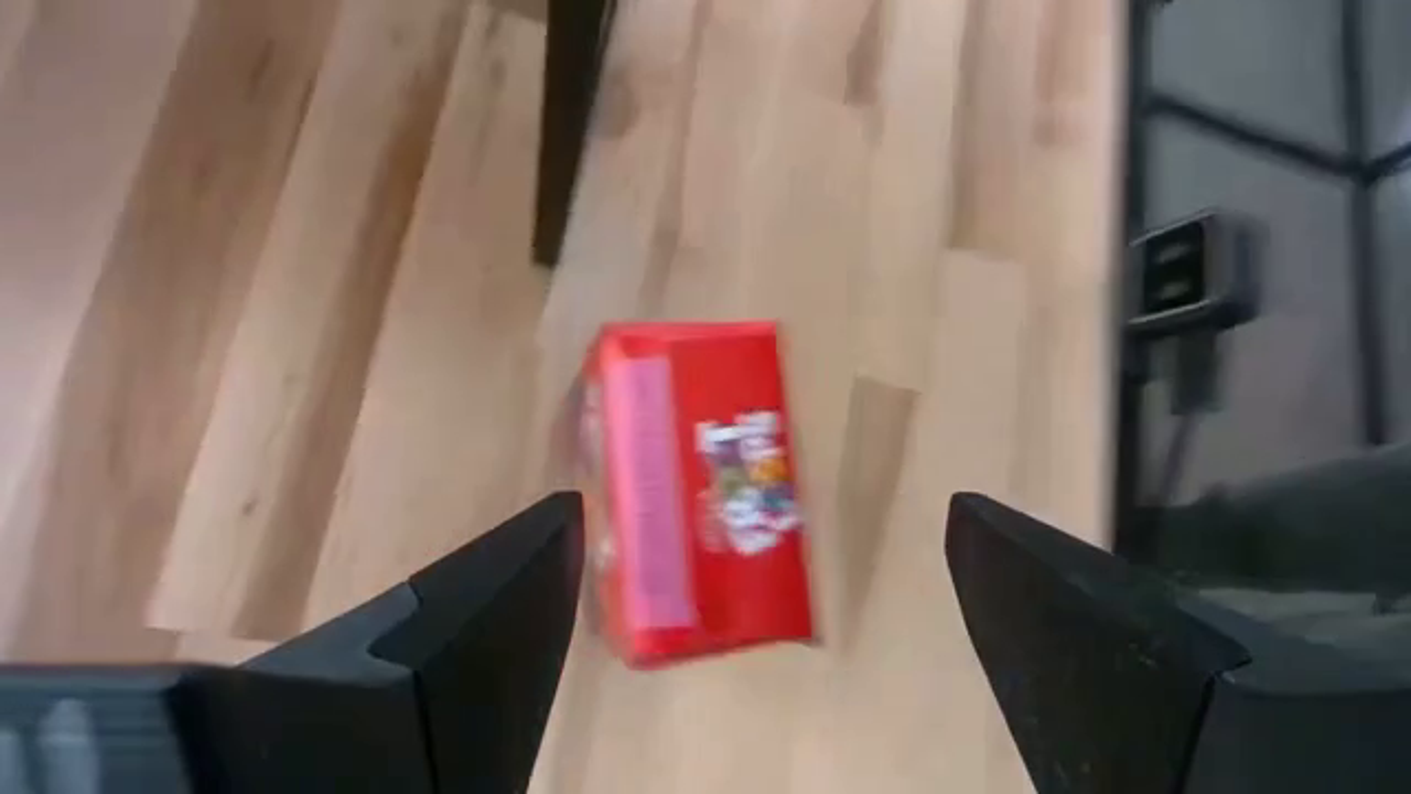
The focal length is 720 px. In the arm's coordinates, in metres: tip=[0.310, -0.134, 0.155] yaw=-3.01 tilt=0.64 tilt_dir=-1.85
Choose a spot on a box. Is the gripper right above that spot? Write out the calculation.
Box: at (695, 490)
Spot straight below the gripper: (699, 539)
Offset right in the image ~ -0.001 m
Offset up in the image ~ 0.010 m
Image right, in the arm's axes = (cos(yaw), sin(yaw)) = (cos(-3.01), sin(-3.01)) = (-0.991, -0.131)
Image up, in the arm's axes = (-sin(yaw), cos(yaw)) = (0.131, -0.991)
Move = offset right * image right + offset up * image up = -0.001 * (-0.991, -0.131) + 0.010 * (0.131, -0.991) = (0.002, -0.010) m
Goal = tip + move = (0.310, -0.134) + (0.002, -0.010) = (0.312, -0.144) m
Length of the move = sqrt(0.002**2 + (-0.010)**2) = 0.010 m
Lined up (within 0.02 m)? 0.010 < 0.02, so yes
